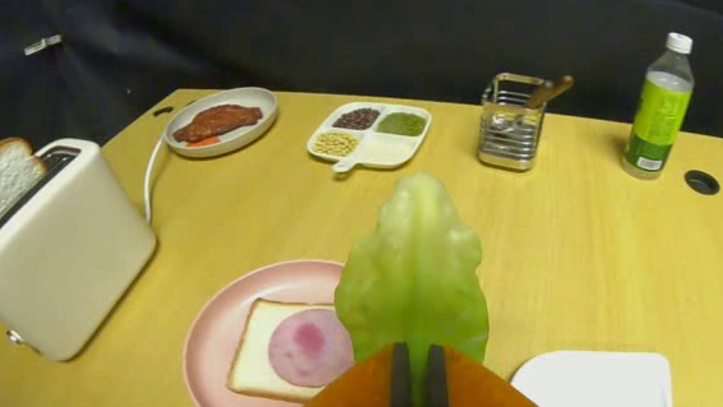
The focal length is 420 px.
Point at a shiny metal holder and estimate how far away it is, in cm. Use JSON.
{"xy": [514, 123], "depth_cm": 49.7}
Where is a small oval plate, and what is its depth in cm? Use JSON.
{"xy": [223, 123], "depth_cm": 66.4}
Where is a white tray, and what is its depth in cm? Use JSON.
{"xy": [605, 397], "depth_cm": 26.9}
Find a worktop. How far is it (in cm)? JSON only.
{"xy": [565, 243], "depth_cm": 42.6}
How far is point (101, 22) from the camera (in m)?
0.721
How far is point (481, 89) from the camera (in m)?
0.740
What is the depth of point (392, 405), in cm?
10.0
